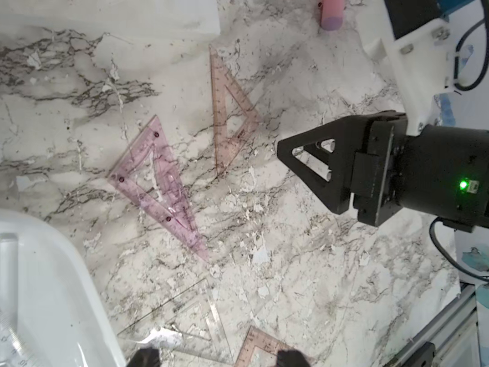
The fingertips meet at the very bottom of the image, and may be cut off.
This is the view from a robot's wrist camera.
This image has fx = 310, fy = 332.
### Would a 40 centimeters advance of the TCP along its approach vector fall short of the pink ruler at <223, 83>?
Nope.

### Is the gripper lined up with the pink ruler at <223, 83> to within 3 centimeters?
Nope.

